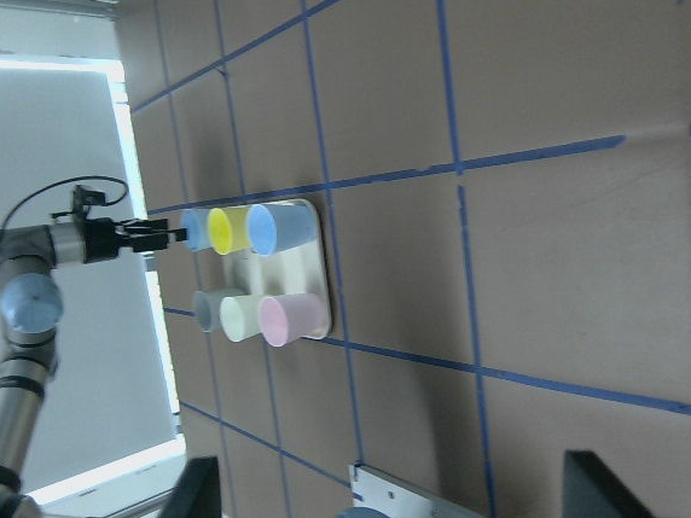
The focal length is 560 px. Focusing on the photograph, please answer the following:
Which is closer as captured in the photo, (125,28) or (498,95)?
(498,95)

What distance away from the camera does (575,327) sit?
55.7cm

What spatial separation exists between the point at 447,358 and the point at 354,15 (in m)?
0.45

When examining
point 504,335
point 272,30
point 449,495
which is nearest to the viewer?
point 504,335

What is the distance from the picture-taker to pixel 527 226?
58.1 cm

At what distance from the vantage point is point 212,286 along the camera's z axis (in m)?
1.16

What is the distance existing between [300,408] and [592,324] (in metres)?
0.58

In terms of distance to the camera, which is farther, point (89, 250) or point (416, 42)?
point (89, 250)

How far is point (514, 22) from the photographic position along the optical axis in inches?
21.89

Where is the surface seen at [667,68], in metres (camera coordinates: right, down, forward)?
(0.264, -0.156, 0.459)

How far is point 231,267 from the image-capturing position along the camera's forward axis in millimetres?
1083

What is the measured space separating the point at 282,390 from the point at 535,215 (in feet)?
2.01

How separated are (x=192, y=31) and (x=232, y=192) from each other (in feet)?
1.01

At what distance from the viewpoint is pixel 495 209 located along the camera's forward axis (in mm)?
608

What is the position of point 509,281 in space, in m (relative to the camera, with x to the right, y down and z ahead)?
(0.177, 0.025, 0.609)

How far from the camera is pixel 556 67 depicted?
20.88 inches

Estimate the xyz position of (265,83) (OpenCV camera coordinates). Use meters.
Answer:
(-0.128, -0.279, 0.897)

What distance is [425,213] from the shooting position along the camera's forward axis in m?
0.69

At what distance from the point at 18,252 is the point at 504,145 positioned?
2.299 feet

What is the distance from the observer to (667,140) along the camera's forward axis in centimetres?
46.7

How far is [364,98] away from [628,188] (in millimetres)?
359

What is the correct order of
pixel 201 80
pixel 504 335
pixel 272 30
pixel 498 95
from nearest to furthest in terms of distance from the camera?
pixel 498 95 < pixel 504 335 < pixel 272 30 < pixel 201 80

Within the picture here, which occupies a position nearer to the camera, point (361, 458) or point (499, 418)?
point (499, 418)
